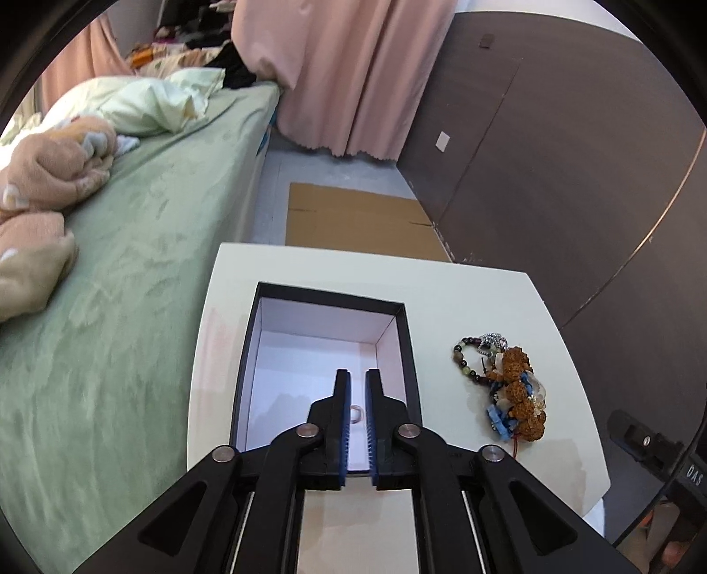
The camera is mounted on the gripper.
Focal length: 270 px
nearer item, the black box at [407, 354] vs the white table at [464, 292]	The black box
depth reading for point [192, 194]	31.2 centimeters
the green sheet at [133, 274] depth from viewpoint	20.7 centimeters
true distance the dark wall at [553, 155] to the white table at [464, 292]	69.6 centimeters
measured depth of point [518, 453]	19.9 centimeters
